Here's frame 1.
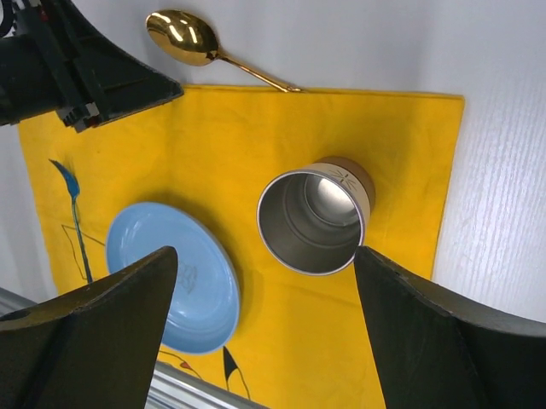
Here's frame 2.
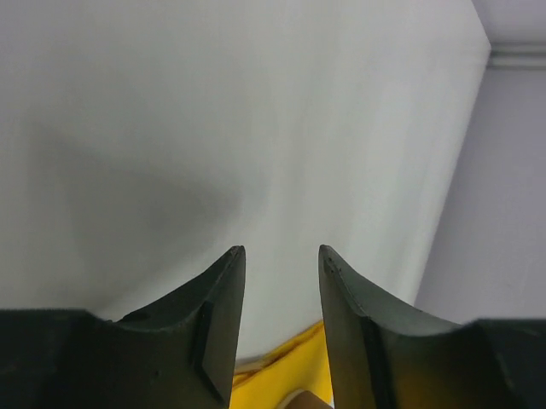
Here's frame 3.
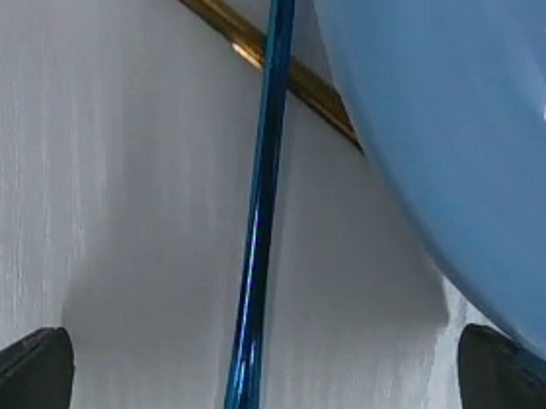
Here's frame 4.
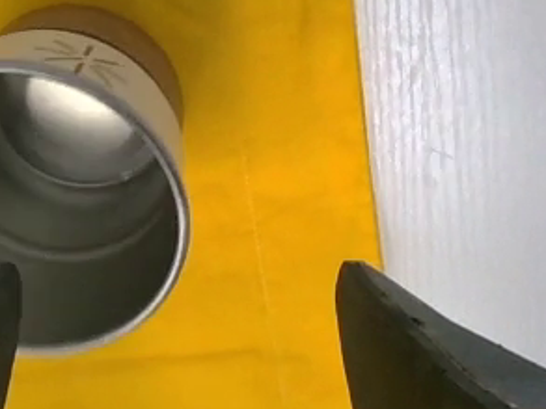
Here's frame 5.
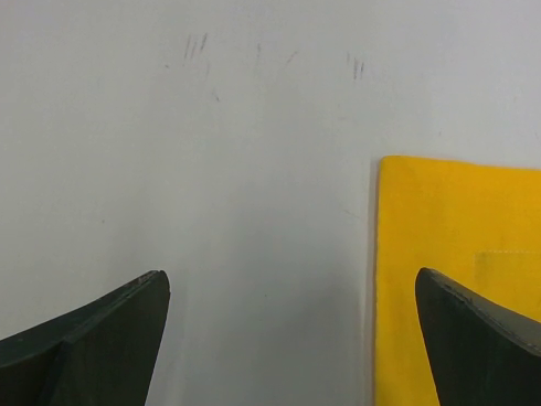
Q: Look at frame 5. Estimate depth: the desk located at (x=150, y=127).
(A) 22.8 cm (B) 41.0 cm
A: (A) 22.8 cm
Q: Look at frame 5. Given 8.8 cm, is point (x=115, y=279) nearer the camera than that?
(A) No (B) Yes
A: (A) No
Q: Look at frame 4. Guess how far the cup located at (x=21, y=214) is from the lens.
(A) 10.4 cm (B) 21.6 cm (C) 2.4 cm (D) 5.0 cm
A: (B) 21.6 cm
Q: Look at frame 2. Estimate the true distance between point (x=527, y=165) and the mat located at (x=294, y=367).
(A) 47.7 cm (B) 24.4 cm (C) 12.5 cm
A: (A) 47.7 cm
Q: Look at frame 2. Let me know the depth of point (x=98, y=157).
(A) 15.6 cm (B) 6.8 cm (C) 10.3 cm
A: (C) 10.3 cm
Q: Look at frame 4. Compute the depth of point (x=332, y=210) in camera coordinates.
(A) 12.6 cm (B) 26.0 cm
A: (B) 26.0 cm
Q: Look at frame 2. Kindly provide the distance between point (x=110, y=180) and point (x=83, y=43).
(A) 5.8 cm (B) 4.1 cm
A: (B) 4.1 cm
